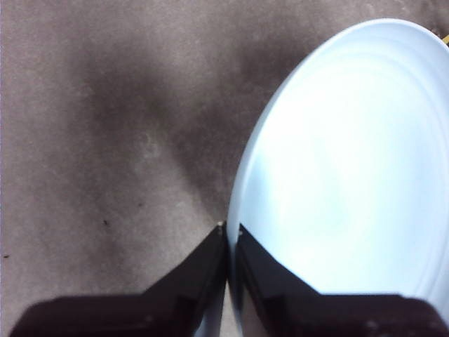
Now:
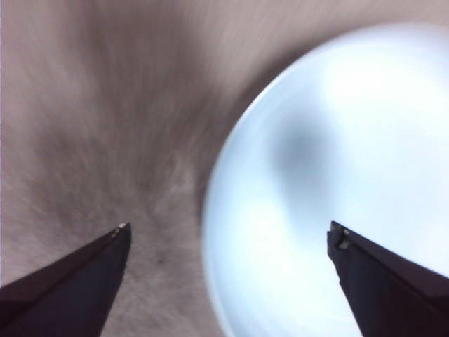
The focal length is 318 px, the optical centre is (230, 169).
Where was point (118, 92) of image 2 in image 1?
[107, 95]
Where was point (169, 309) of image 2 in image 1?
[147, 236]
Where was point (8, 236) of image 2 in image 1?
[33, 192]
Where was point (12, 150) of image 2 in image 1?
[36, 135]
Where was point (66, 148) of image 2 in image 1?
[73, 132]
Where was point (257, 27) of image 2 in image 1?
[196, 53]
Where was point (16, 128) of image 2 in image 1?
[39, 120]
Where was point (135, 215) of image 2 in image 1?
[121, 174]
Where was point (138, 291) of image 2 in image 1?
[125, 224]
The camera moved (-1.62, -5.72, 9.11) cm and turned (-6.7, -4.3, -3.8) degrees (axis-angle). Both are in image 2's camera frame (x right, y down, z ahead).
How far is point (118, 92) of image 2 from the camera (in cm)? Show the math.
In image 1: (107, 95)
Lens distortion: small
Corrected for the turn = (107, 95) rotated by (6.7, 4.3, 3.8) degrees = (136, 50)
Disparity in y = 50 - 92 = -42 px
Pixels from centre = 50 - 169 = -119 px
Depth = (focal length * move down - pixels from centre * move ahead) / disparity = (318 * (-5.72) - (-119) * 9.11) / (-42) = (-1818.96 - (-1084.09)) / (-42) = -734.87 / (-42) = 17.5 cm
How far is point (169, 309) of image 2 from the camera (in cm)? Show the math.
In image 1: (147, 236)
Lens distortion: small
Corrected for the turn = (147, 236) rotated by (6.7, 4.3, 3.8) degrees = (170, 193)
Disparity in y = 193 - 309 = -116 px
Pixels from centre = 193 - 169 = 24 px
Depth = (focal length * move down - pixels from centre * move ahead) / disparity = (318 * (-5.72) - 24 * 9.11) / (-116) = (-1818.96 - 218.64) / (-116) = -2037.6 / (-116) = 17.6 cm
